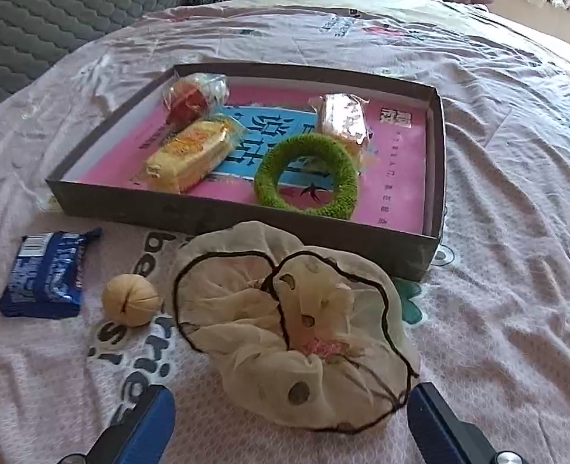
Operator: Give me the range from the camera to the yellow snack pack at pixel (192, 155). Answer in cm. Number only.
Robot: 26.0
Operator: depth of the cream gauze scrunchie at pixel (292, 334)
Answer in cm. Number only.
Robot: 14.9
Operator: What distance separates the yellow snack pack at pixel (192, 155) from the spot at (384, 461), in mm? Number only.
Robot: 232
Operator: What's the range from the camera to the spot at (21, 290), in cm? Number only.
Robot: 19.4
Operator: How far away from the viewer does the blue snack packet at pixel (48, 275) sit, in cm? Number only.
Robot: 20.2
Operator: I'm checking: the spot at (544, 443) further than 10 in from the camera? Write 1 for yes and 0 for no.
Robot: 0
